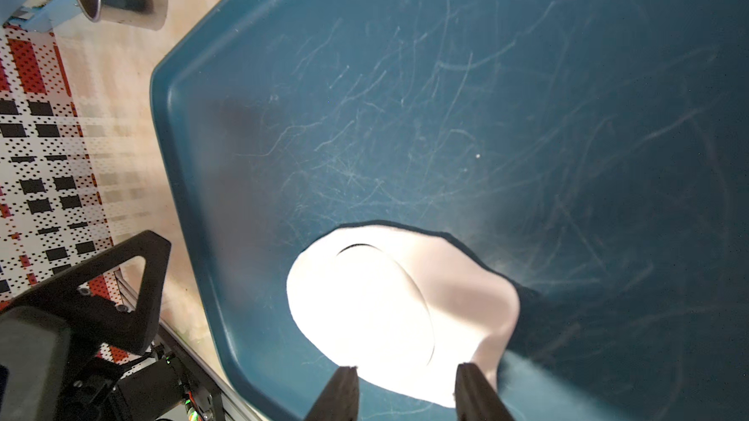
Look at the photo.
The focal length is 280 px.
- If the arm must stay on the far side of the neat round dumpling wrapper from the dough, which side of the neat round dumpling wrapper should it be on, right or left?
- left
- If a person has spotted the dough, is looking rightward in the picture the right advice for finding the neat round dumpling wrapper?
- no
